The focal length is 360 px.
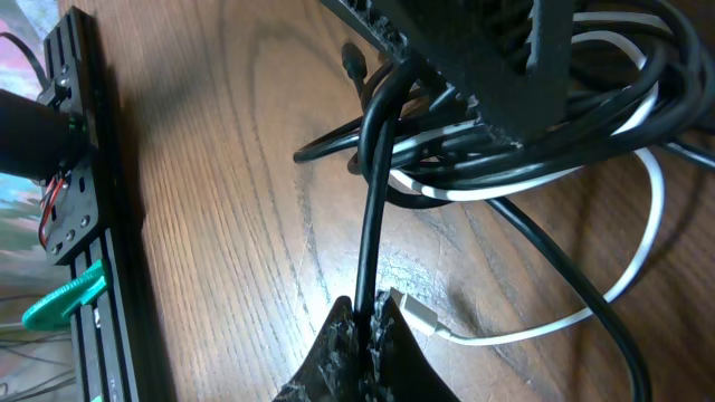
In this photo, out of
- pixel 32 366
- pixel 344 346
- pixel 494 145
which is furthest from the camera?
pixel 32 366

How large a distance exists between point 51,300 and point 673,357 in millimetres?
340

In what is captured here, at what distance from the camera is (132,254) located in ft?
0.883

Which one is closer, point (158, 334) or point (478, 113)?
point (478, 113)

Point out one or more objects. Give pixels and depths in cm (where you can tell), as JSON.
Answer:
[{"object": "rail", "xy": [78, 225], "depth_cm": 27.0}, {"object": "white cable", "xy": [626, 280]}]

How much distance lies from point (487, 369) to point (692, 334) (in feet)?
0.230

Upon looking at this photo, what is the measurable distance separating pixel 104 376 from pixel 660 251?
0.308m

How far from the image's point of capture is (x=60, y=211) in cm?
28.6

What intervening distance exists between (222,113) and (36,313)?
18.8 cm

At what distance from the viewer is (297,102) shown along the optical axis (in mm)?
233

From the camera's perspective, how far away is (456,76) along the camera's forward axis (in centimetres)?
7.7

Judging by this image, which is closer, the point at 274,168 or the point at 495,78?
the point at 495,78

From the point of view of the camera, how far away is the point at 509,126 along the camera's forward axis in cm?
8.2

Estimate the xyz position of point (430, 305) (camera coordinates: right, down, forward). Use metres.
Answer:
(0.035, 0.049, 0.166)

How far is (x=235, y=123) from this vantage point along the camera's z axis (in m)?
0.257

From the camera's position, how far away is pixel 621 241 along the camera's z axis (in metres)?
0.138

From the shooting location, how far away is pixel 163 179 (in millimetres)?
282

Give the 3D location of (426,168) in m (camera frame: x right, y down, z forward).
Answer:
(0.020, -0.009, 0.100)
